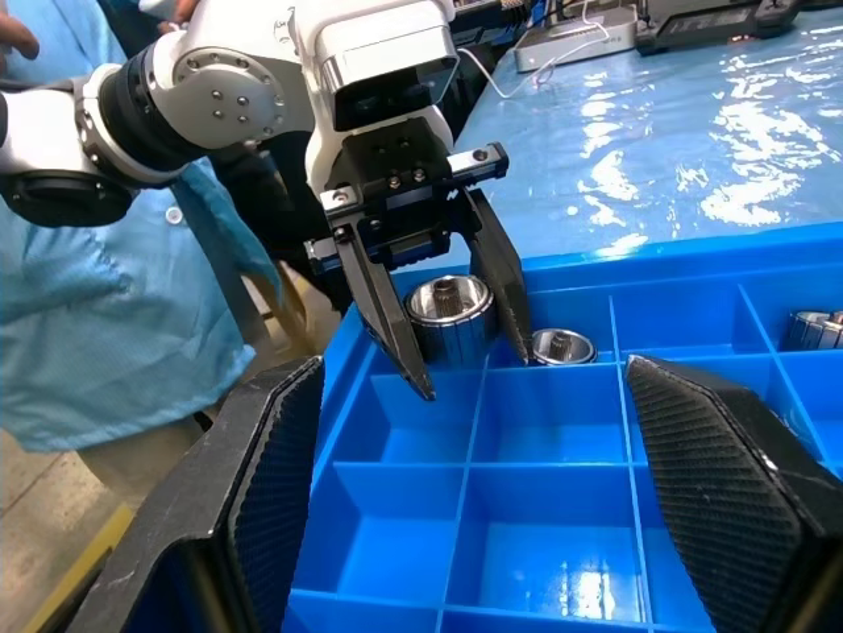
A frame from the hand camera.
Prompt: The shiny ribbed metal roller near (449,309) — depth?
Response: ~0.198m

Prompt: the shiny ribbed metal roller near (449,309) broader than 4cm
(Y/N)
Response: N

